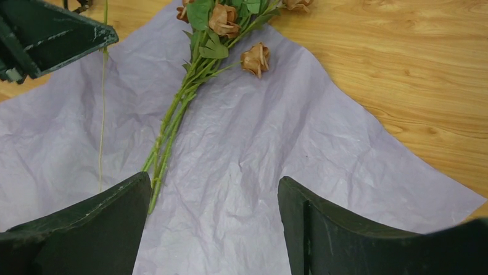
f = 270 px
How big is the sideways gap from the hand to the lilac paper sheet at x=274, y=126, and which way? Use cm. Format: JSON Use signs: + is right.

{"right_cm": 7.4}

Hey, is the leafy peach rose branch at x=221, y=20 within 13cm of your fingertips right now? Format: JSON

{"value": false}

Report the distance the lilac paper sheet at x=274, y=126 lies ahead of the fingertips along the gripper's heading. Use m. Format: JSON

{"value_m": 0.168}

